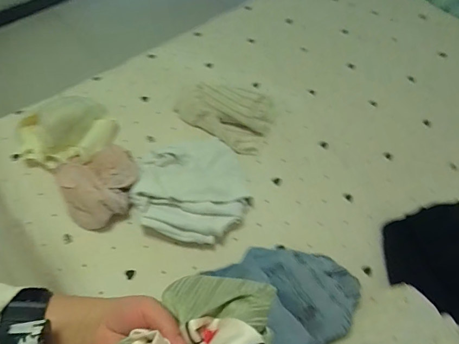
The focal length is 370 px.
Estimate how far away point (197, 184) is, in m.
0.85
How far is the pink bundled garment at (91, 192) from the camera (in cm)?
87.1
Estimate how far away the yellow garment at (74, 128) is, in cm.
94.6
